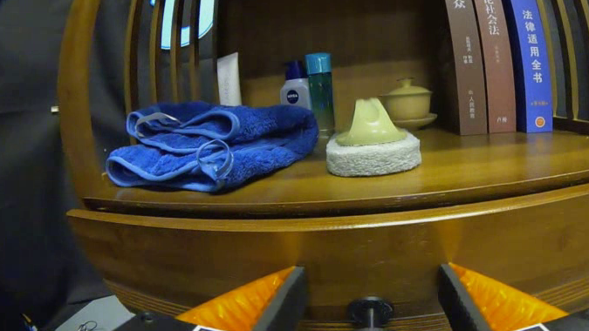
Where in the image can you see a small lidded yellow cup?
(407, 102)

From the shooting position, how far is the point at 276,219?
0.166 m

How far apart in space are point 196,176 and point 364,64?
1.214 feet

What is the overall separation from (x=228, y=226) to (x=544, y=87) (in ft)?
1.178

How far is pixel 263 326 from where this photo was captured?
8.9 centimetres

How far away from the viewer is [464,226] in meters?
0.114

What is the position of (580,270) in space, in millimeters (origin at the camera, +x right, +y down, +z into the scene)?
(167, 81, 95)

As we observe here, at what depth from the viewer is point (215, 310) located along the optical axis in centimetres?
10.0

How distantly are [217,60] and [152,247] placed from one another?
39.7cm

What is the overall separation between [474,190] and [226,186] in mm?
161

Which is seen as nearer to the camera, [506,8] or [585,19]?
[585,19]

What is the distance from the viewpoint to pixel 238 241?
0.480 ft

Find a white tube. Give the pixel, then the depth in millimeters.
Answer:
(229, 79), 447 millimeters

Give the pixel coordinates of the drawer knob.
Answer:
(370, 330)

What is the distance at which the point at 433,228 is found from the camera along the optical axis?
0.118m

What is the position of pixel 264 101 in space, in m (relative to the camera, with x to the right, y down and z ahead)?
(-0.060, -0.135, 0.522)

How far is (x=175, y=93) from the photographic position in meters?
0.386

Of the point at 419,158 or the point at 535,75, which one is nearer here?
the point at 419,158

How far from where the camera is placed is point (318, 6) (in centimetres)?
44.8

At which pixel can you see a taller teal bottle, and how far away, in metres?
(321, 89), 0.409 metres

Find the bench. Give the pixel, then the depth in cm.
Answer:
[508, 167], 15.2 cm

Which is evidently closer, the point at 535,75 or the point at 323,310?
the point at 323,310
